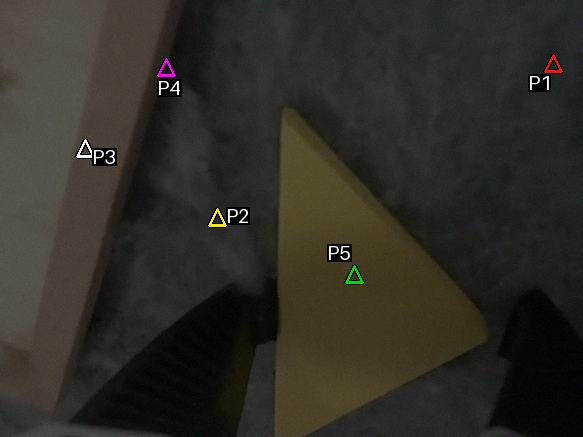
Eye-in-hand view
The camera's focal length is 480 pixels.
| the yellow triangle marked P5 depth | 4.3 in |
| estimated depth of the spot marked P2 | 4.3 in |
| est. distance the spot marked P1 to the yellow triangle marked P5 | 2.3 in |
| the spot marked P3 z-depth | 3.6 in |
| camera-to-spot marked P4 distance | 3.7 in |
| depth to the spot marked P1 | 3.5 in |
